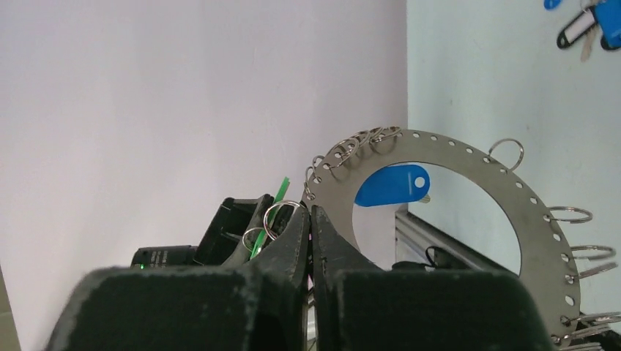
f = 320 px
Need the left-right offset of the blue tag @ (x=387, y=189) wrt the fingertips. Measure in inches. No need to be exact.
2 inches to the right

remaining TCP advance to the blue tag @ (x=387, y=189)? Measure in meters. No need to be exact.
About 0.04 meters

